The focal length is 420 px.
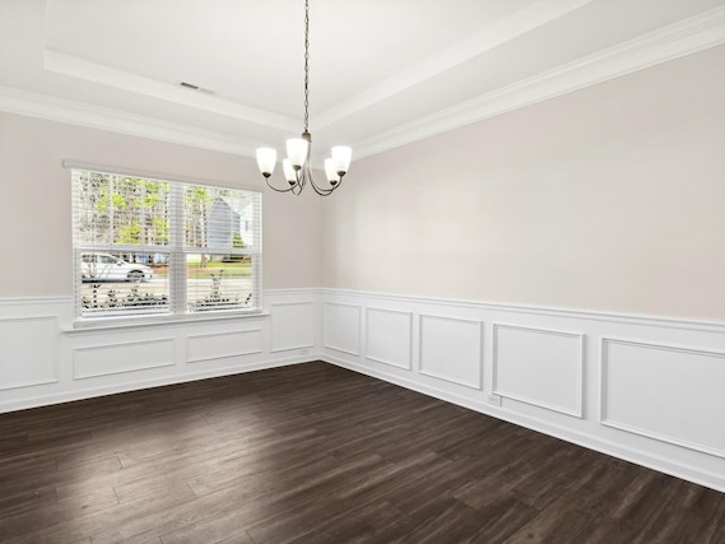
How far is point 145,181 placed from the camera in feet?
13.9

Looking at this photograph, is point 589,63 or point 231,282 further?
point 231,282

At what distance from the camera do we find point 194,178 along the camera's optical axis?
4491 mm

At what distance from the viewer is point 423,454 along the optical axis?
2921 millimetres

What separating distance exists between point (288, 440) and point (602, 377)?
7.53ft

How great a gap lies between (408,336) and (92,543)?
3.11m

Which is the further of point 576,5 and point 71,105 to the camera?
point 71,105

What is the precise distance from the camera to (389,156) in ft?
15.3

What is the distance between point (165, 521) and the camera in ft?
6.88

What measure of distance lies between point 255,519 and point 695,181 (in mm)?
3193

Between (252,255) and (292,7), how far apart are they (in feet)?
9.65

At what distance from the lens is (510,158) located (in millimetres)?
3544

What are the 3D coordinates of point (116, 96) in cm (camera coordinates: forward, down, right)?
(360, -152, -213)

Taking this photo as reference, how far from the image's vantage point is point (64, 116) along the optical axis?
373 centimetres

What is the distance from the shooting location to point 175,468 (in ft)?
8.70

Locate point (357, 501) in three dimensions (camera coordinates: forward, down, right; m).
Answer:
(2.33, 1.27, -0.03)

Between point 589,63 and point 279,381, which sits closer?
point 589,63

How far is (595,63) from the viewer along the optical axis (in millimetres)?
2964

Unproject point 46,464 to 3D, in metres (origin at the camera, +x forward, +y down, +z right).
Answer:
(2.67, 1.24, -2.04)

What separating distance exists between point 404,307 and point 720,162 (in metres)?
2.78

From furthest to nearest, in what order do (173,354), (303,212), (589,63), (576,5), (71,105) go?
1. (303,212)
2. (173,354)
3. (71,105)
4. (589,63)
5. (576,5)

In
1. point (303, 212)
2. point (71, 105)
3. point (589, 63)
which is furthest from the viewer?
point (303, 212)

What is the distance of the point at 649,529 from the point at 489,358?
1672mm
